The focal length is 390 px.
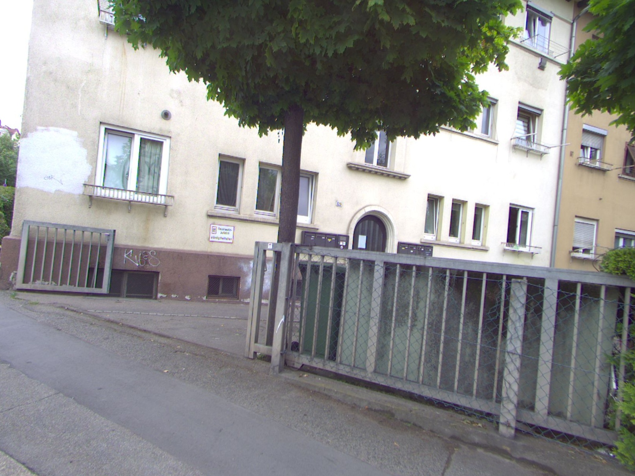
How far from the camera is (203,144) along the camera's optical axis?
7813mm

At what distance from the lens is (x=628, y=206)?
13967 millimetres

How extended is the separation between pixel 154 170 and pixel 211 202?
1203mm

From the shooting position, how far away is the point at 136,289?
7347 millimetres

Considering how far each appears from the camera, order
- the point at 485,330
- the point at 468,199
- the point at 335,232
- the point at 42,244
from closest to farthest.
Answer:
the point at 485,330 → the point at 42,244 → the point at 335,232 → the point at 468,199

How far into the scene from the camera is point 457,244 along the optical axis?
10.7m

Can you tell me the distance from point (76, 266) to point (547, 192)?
1284 cm

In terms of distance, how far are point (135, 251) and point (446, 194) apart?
25.4ft

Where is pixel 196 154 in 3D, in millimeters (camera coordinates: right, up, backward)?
(-2394, 1583, -7763)

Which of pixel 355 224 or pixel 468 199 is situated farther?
pixel 468 199

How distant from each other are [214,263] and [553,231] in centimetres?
1066

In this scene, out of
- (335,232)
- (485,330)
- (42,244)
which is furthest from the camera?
(335,232)

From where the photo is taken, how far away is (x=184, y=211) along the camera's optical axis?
7.65 metres

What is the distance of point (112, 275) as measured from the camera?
281 inches

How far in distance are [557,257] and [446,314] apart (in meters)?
11.5

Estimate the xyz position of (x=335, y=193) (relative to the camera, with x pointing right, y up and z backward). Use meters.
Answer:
(0.41, 0.98, -9.10)

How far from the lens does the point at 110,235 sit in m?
6.88

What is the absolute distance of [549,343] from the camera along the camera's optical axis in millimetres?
2811

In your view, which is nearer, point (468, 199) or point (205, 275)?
point (205, 275)

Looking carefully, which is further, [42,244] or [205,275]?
[205,275]

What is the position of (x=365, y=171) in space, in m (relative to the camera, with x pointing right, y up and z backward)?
(1.14, 1.53, -9.43)

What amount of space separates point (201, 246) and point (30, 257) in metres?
2.81

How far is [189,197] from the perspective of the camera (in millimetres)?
7693
